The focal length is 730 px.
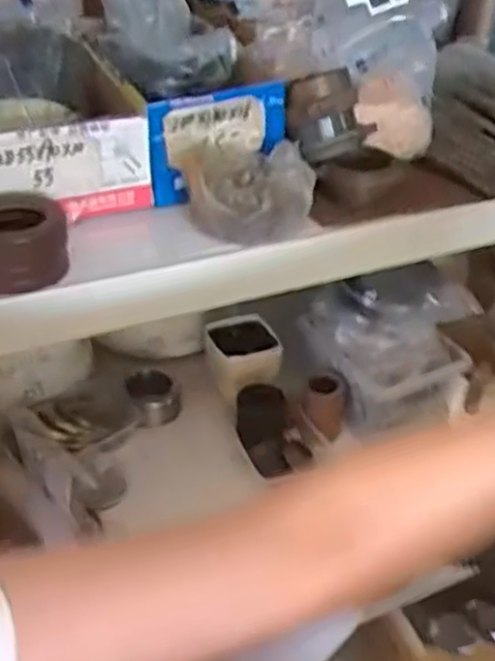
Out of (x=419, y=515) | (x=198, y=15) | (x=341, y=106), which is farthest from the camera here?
(x=198, y=15)

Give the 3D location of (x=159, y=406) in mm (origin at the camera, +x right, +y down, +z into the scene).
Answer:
(-115, 104, 976)

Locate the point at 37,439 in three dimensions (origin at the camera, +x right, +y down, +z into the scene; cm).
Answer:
(-23.3, 12.5, 82.8)

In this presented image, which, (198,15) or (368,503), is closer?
(368,503)

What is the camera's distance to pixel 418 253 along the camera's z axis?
2.430 feet

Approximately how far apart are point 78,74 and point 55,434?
1.314ft

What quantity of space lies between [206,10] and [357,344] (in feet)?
1.34

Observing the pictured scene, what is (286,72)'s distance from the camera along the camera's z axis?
757mm

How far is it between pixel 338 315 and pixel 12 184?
429 millimetres

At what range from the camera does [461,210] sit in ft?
2.42

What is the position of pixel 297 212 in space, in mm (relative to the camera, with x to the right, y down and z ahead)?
(48, -107, 688)

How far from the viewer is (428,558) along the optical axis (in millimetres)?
353

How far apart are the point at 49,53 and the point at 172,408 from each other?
0.45m

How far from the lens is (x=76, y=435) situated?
2.937 ft

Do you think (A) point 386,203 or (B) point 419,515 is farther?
(A) point 386,203

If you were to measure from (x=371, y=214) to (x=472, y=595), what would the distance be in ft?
2.80

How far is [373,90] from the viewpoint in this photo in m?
0.79

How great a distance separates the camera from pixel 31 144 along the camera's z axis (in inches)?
24.56

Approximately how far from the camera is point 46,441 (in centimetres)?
83.2

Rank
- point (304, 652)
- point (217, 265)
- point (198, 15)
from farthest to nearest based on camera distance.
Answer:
point (304, 652) > point (198, 15) > point (217, 265)

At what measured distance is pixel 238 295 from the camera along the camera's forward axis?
67.2 centimetres

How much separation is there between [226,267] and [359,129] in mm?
218
